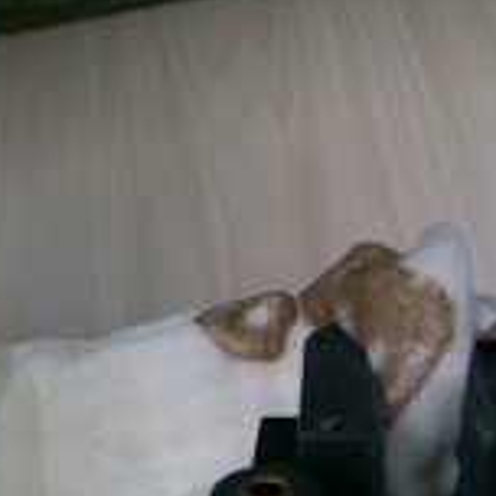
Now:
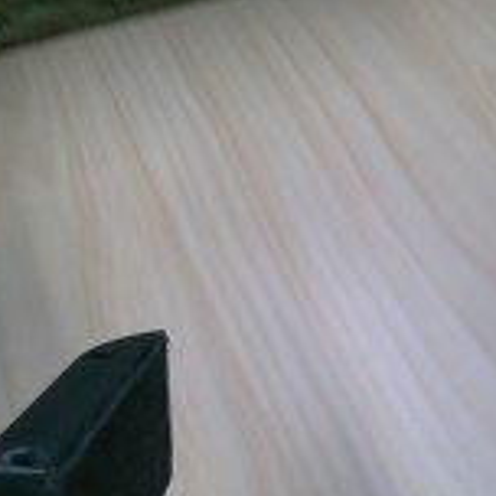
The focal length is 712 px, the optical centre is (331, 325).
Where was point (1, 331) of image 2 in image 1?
[235, 245]
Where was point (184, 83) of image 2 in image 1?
[411, 39]
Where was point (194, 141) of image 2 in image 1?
[413, 99]
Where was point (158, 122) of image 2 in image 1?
[383, 75]
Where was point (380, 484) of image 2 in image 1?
out of view
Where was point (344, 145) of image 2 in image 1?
out of view
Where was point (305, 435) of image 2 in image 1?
hidden
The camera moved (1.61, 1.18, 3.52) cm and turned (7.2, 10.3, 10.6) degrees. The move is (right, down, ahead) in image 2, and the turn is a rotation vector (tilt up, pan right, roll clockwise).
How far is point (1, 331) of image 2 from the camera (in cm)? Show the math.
Match in image 1: (235, 245)
Lens distortion: small
Without the rotation = (235, 245) rotated by (-7.2, -10.3, -10.6) degrees = (96, 365)
Shift in x = 96 − 1 = 95 px
Pixels from centre = 96 − 331 = -235 px
Depth = (focal length × move right − pixels from centre × move ahead) ÷ shift = (712 × 1.61 − (-235) × 3.52) ÷ 95 = (1146.32 − (-827.2)) ÷ 95 = 1973.52 ÷ 95 = 20.8 cm
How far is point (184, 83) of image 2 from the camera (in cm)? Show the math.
Match in image 1: (411, 39)
Lens distortion: small
Without the rotation = (411, 39) rotated by (-7.2, -10.3, -10.6) degrees = (239, 140)
Shift in y = 140 − 83 = 57 px
Pixels from centre = 140 − 325 = -185 px
Depth = (focal length × move down − pixels from centre × move ahead) ÷ shift = (712 × 1.18 − (-185) × 3.52) ÷ 57 = (840.16 − (-651.2)) ÷ 57 = 1491.36 ÷ 57 = 26.2 cm
